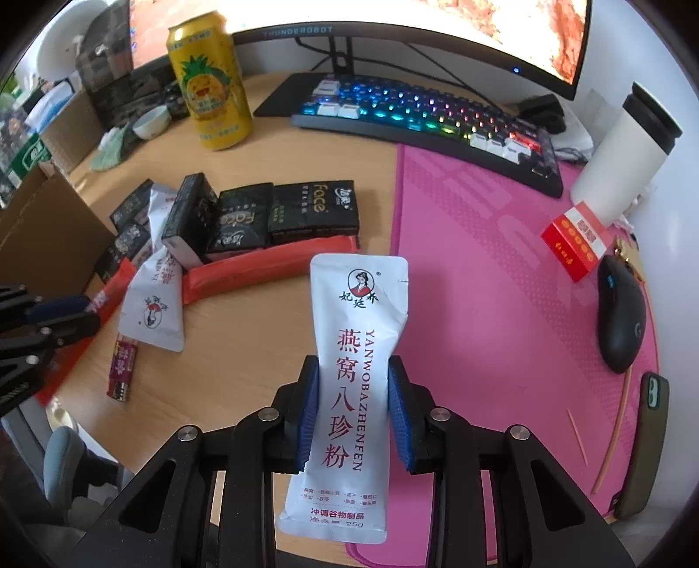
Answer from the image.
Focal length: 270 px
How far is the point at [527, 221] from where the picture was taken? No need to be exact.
20 centimeters.
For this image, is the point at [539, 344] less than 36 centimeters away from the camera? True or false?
True.
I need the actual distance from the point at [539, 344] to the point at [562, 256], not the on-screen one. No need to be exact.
9 centimeters.
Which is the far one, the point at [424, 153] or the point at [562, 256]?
The point at [424, 153].
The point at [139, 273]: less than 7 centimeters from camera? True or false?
False.
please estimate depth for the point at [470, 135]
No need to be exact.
21 centimeters.
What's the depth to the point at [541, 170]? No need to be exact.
19 centimeters.
